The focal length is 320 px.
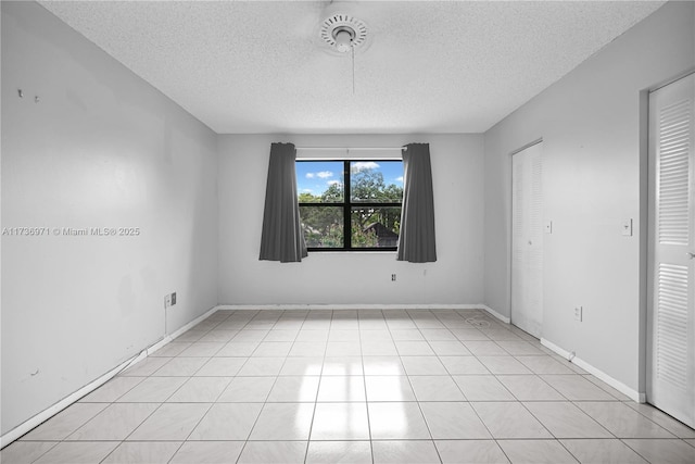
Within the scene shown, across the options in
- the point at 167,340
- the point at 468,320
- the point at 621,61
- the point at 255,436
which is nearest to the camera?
the point at 255,436

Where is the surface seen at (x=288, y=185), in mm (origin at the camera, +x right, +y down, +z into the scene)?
(-817, -644, 4477)

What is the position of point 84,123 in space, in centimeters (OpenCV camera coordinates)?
(-185, -76, 228)

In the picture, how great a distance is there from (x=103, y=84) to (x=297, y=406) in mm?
2759

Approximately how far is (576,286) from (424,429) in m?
1.85

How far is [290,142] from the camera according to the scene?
4.56m

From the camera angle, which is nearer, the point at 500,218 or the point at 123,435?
the point at 123,435

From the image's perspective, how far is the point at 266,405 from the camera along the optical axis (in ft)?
7.06

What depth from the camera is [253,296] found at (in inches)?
183

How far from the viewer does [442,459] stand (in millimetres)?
1650

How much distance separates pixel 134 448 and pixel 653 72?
3785mm

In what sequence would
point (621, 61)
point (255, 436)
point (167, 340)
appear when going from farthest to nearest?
point (167, 340) > point (621, 61) > point (255, 436)

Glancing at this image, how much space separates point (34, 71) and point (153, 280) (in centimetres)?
185

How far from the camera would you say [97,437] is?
1846 millimetres

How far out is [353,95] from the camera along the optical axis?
3.22m

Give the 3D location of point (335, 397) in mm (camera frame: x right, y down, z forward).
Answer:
(-87, 1145, 2250)

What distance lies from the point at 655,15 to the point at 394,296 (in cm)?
370

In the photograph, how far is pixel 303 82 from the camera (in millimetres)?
2943

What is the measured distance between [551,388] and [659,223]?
52.4 inches

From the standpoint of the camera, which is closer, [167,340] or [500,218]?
[167,340]

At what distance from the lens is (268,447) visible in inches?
68.8

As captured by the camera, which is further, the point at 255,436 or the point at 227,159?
the point at 227,159

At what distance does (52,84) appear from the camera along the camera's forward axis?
80.0 inches
